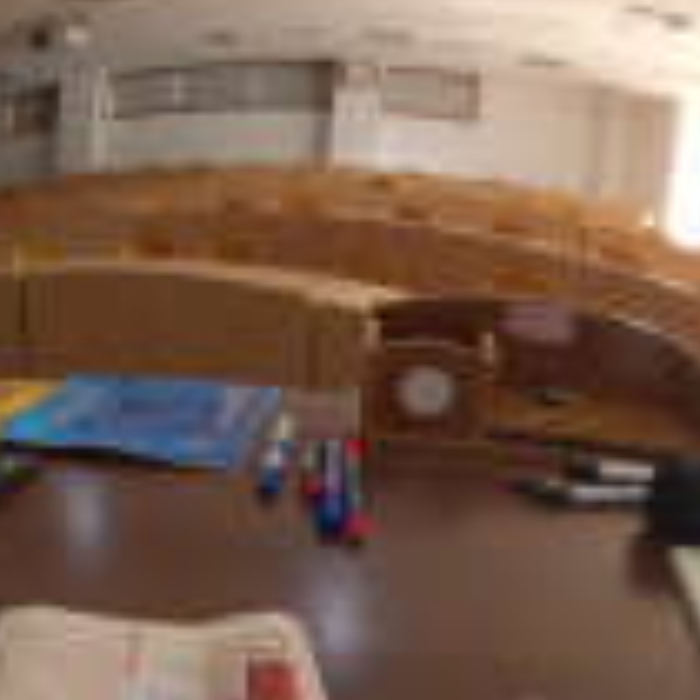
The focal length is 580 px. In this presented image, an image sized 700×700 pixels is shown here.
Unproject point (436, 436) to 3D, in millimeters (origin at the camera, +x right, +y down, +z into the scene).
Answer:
(86, 84, 570)

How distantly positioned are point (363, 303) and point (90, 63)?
5.866 meters

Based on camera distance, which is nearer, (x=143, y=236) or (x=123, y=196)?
(x=143, y=236)

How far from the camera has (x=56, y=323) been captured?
2.564m

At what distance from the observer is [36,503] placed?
443 millimetres

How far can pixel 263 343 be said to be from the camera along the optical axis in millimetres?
2094

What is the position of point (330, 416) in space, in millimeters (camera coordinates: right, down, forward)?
(-22, 72, 637)

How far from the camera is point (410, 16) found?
13.897ft

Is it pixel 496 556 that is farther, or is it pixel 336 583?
pixel 496 556

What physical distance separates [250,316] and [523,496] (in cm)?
172.2

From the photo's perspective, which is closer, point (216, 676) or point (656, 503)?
point (216, 676)

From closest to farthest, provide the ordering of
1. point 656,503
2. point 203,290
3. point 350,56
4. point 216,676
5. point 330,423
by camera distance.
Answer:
point 216,676, point 656,503, point 330,423, point 203,290, point 350,56

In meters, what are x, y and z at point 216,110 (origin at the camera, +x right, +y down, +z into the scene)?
(-1.663, -3.099, 6.771)

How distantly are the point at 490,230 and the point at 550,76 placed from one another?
11.858 feet

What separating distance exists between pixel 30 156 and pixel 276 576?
8.388 meters

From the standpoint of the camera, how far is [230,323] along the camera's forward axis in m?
2.171

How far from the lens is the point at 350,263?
2826mm

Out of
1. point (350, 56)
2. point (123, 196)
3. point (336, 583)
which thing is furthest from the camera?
point (350, 56)

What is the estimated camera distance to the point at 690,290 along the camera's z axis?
2215 millimetres

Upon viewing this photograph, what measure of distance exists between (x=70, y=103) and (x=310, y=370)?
674.4cm

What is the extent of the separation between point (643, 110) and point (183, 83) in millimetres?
5546

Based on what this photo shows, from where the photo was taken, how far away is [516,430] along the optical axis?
22.40 inches

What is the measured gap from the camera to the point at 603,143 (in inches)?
256.56
